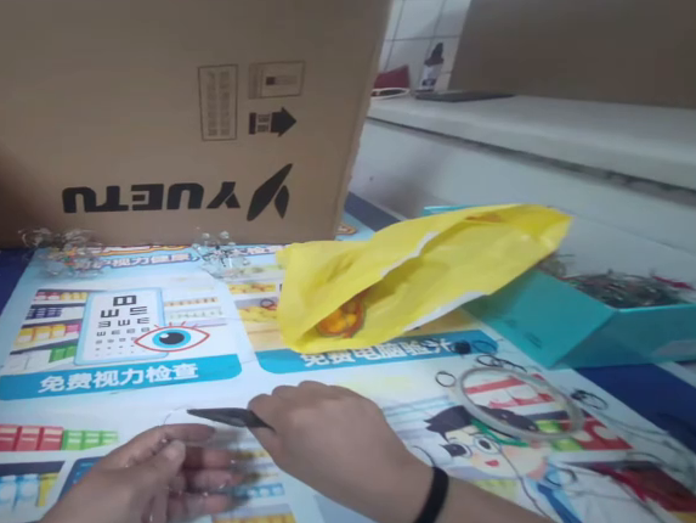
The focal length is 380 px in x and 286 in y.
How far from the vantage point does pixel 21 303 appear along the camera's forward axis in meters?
0.396

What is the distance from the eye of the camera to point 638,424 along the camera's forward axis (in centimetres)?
42.2

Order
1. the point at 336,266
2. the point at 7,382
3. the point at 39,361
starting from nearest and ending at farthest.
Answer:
the point at 7,382
the point at 39,361
the point at 336,266

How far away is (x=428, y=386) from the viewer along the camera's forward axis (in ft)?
1.349

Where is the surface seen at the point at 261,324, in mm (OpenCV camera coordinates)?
(-96, 98, 448)

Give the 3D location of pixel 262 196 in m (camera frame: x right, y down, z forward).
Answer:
(-0.124, -0.130, 0.587)

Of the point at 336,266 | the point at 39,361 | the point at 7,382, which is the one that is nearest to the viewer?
the point at 7,382

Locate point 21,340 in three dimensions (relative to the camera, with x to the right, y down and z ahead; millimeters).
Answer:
(-364, 122, 341)

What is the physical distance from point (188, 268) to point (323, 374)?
284 millimetres

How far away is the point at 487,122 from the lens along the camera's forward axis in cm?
72.4

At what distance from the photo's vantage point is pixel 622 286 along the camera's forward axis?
0.498 metres

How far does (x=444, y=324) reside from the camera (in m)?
0.518

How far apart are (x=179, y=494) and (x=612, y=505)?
11.52 inches

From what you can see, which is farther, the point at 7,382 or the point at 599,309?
the point at 599,309

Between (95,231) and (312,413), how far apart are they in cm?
52.9

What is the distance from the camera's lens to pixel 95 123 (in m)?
0.437

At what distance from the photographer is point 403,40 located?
1.127 meters

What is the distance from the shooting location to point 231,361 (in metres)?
0.387

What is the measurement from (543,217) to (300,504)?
39.5cm

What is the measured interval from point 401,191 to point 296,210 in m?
0.399

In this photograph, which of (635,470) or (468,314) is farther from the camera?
(468,314)

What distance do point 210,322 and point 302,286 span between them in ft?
0.416

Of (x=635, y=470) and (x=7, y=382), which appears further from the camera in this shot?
(x=635, y=470)
